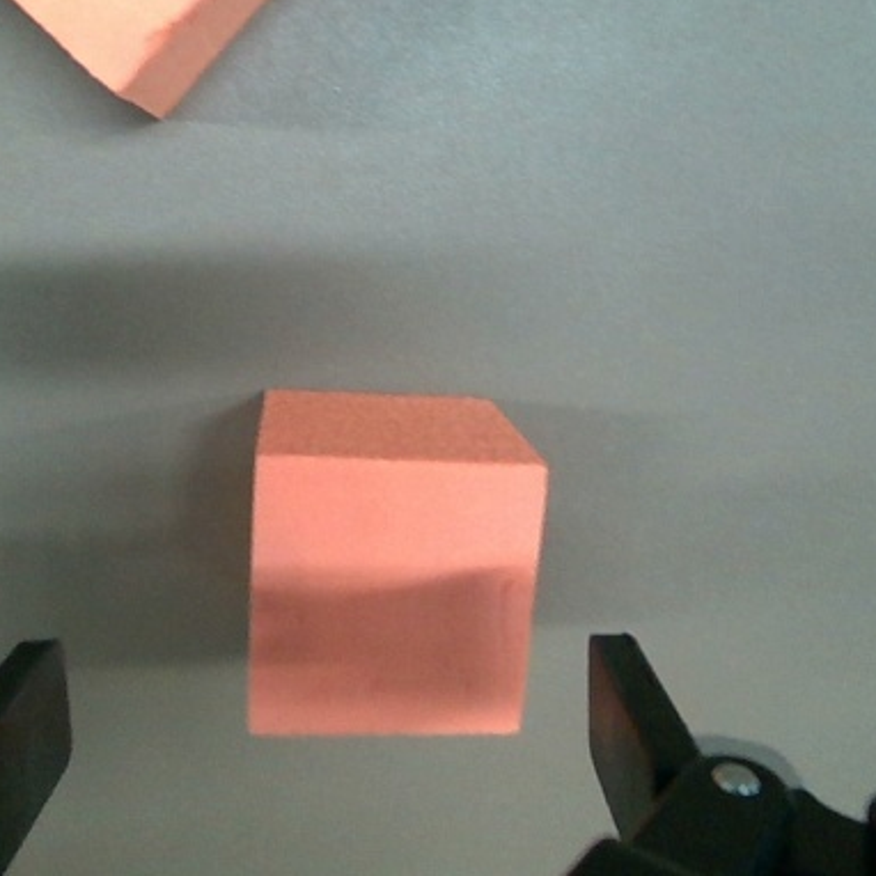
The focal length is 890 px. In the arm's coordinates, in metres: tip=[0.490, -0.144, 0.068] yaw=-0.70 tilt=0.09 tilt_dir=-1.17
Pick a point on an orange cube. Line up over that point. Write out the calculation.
Orange cube: at (397, 567)
Spot straight below the gripper: (326, 608)
Error right in the image ≈ 0.015 m
Error up in the image ≈ 0.009 m
Image right, in the arm's axes = (cos(yaw), sin(yaw)) = (cos(-0.70), sin(-0.70)) = (0.765, -0.644)
Image up, in the arm's axes = (-sin(yaw), cos(yaw)) = (0.644, 0.765)
Move = error right × image right + error up × image up = 0.015 × (0.765, -0.644) + 0.009 × (0.644, 0.765) = (0.017, -0.003) m
New position = tip + move = (0.490, -0.144) + (0.017, -0.003) = (0.507, -0.147) m
Distance to move = √(0.017² + (-0.003)²) = 0.017 m
Lined up already (within 0.02 m)? 0.017 < 0.02, so yes
